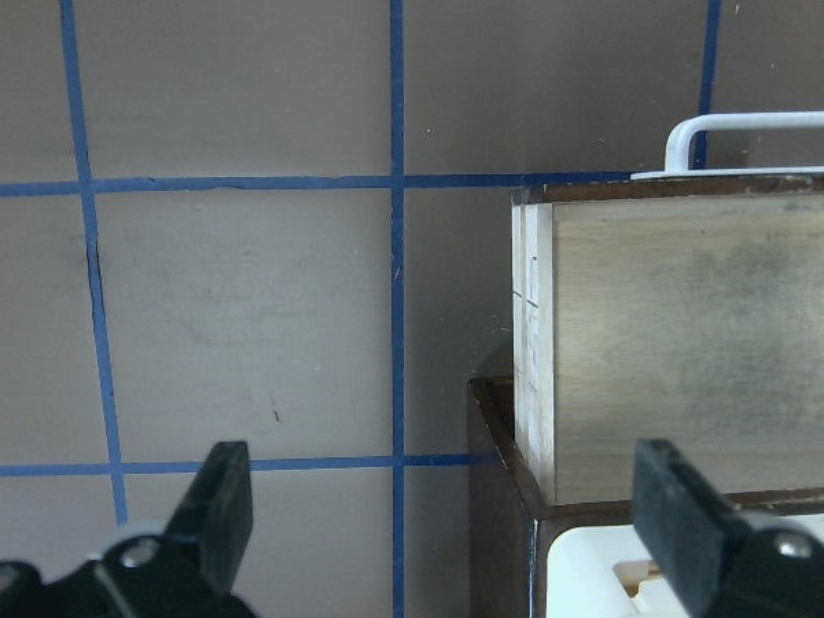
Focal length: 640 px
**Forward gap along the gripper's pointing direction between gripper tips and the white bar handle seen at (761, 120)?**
about 8.7 inches

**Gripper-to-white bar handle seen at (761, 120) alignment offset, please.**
right 7.3 inches / up 3.6 inches

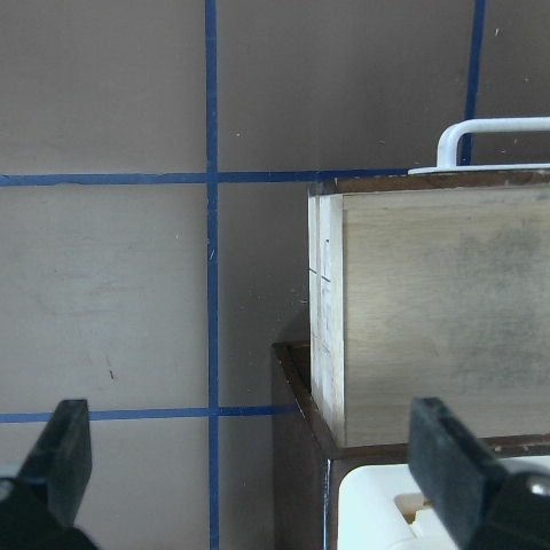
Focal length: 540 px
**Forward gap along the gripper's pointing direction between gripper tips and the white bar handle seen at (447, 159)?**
about 8.4 inches

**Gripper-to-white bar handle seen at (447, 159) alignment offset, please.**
right 5.5 inches / up 2.8 inches

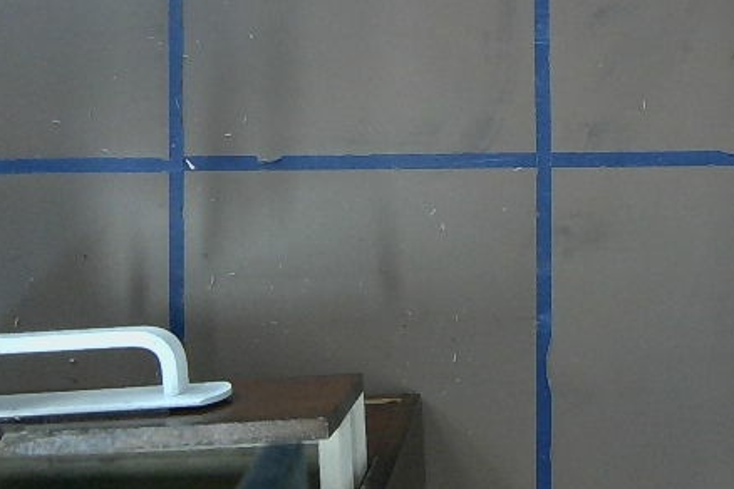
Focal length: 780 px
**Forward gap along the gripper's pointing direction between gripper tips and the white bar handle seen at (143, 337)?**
about 8.9 inches

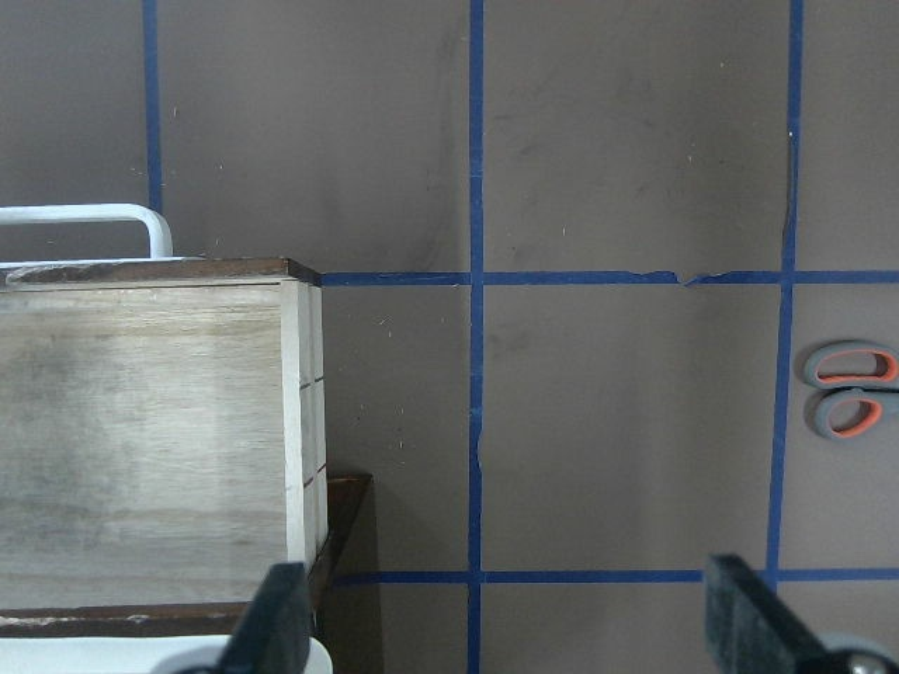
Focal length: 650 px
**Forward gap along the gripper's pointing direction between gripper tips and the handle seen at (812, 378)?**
about 13.7 inches

